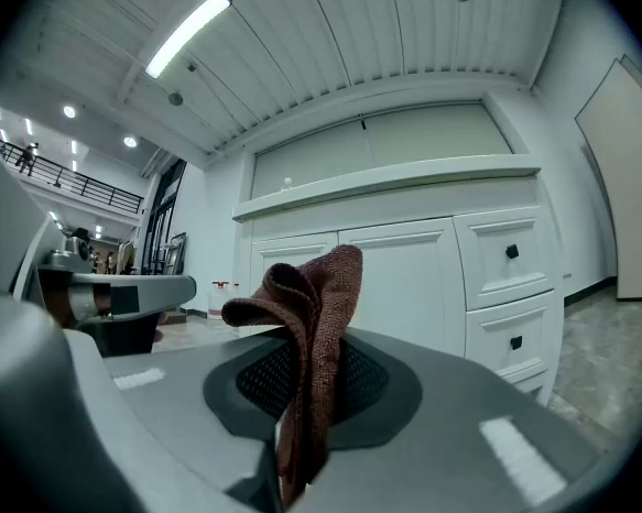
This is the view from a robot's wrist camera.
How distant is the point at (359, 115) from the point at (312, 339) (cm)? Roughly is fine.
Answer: 256cm.
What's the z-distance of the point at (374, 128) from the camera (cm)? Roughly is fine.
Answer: 167cm.
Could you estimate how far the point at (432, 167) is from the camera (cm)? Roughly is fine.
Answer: 34cm.
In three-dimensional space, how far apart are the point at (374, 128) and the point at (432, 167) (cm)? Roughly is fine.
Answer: 194cm.
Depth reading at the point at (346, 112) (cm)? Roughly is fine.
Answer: 172cm.
